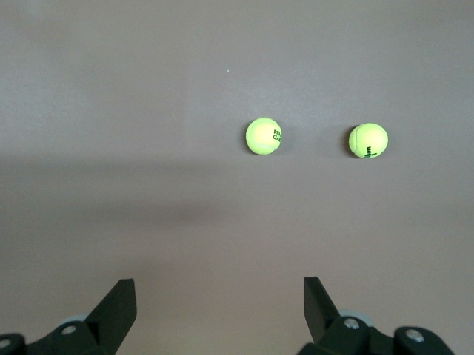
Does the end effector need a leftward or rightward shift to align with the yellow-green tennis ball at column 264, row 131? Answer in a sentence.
The yellow-green tennis ball at column 264, row 131 lies to the gripper's right.
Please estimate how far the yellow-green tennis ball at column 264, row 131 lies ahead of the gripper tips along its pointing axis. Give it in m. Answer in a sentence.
Along where the gripper points, the separation between its tips and the yellow-green tennis ball at column 264, row 131 is 0.364 meters.
